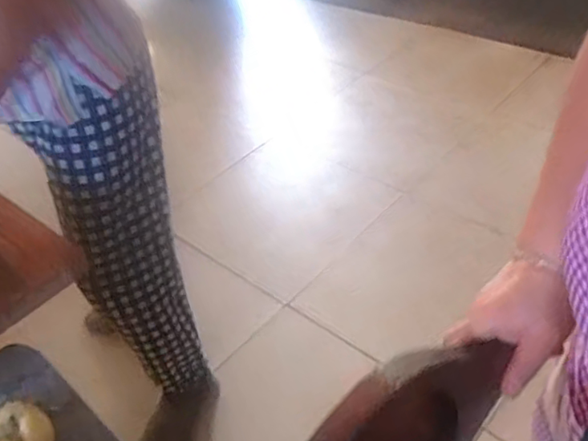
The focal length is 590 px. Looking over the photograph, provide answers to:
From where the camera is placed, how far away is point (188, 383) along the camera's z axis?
138.1cm

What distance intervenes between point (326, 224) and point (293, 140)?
556mm

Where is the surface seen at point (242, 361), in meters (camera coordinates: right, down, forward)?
(-0.134, 0.368, 1.564)

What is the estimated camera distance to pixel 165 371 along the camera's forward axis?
4.302 feet

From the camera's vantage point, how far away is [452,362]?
44.9 centimetres

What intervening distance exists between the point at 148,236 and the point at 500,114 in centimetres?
170.3

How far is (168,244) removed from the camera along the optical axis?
3.943 feet

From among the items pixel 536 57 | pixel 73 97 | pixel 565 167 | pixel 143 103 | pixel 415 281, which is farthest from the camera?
pixel 536 57

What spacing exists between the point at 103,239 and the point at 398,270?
993 millimetres

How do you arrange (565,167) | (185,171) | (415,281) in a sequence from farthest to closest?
(185,171), (415,281), (565,167)

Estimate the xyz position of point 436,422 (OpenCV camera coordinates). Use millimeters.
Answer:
(110, 155, 459)

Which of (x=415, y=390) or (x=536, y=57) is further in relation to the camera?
(x=536, y=57)

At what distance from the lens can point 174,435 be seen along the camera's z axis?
1.39m

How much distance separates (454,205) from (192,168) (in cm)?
93.1

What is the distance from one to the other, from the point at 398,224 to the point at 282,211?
0.39m

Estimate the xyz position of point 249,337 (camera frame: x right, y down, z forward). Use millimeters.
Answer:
(-120, 315, 1601)

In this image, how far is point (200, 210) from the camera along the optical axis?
1.99 meters

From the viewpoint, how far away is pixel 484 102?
7.978 feet

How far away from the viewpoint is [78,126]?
0.91 meters

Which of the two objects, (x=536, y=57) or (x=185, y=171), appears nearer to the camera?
(x=185, y=171)

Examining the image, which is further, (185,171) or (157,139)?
(185,171)

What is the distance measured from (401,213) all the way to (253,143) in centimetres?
68.0

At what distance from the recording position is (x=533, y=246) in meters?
0.50
